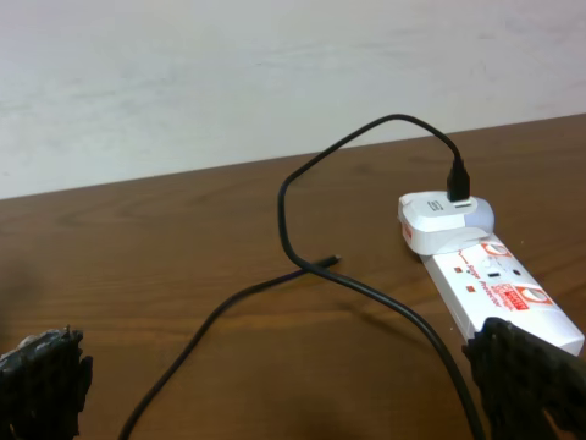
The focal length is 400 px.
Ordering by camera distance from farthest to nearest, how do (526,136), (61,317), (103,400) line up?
(526,136)
(61,317)
(103,400)

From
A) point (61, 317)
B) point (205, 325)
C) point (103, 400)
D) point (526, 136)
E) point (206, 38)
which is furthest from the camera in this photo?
point (526, 136)

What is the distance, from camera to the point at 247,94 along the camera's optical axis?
56.4cm

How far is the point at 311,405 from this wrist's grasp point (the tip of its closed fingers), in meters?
0.19

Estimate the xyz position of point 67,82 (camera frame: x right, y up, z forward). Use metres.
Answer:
(-0.321, 0.196, 0.540)

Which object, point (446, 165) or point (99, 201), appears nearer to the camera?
point (446, 165)

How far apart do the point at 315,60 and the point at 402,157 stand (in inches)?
7.05

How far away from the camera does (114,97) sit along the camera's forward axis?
555 millimetres

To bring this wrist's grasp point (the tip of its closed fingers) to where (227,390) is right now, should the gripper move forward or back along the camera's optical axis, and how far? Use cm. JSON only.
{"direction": "forward", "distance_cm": 18.5}

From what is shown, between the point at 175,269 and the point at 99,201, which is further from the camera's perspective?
the point at 99,201

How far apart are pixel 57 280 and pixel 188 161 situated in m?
0.27

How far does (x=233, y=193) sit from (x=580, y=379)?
0.49 metres

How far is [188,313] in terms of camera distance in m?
0.35

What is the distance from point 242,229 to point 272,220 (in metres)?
0.04

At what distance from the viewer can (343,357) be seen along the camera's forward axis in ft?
0.96

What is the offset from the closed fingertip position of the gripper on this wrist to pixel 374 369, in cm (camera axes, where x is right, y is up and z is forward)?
(6.3, -7.0, 18.5)

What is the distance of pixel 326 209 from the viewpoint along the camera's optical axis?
471 millimetres

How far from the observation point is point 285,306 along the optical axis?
1.130ft

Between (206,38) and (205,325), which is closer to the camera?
(205,325)

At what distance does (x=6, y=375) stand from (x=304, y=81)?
0.54 metres

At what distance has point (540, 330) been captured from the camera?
262mm

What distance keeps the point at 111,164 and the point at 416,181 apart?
45.4 cm

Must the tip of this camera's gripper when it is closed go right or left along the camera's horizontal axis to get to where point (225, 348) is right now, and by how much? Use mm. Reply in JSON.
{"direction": "left", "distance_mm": 47}

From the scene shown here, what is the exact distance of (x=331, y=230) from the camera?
43.2 centimetres

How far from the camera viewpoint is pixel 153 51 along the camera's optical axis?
527 millimetres

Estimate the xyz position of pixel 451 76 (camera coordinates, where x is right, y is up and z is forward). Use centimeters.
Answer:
(22.0, 20.1, 56.7)

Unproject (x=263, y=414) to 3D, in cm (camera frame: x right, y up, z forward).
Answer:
(-2.0, -12.9, 26.1)
